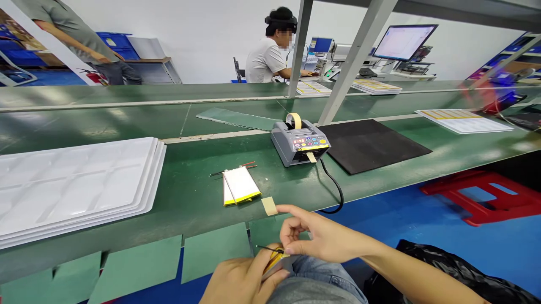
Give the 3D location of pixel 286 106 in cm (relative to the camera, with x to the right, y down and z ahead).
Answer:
(7.6, -43.4, 96.7)

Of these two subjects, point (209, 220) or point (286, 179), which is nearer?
point (209, 220)

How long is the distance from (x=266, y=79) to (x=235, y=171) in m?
1.321

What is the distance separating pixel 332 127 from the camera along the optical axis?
0.628m

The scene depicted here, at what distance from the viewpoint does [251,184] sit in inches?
13.50

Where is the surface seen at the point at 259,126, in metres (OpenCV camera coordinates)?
(-0.083, -0.157, 0.626)

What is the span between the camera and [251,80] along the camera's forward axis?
129.1 centimetres

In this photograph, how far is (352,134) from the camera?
59.7cm

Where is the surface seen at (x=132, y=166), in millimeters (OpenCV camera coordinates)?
(-371, 52, 341)

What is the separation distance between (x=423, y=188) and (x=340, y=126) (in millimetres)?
1674

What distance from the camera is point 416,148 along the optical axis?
1.832 feet

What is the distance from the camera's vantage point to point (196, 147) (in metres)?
0.481

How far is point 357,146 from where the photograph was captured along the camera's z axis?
0.531 m

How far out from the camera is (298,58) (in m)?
0.702

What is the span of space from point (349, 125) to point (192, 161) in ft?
2.287

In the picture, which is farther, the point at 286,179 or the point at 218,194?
the point at 286,179

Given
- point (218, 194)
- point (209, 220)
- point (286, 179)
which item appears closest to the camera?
point (209, 220)

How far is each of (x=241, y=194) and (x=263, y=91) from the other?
1409mm

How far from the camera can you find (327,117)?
60.0cm

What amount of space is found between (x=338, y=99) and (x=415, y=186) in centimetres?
174.8

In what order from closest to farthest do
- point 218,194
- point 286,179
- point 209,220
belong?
point 209,220 → point 218,194 → point 286,179

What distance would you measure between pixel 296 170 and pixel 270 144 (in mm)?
167
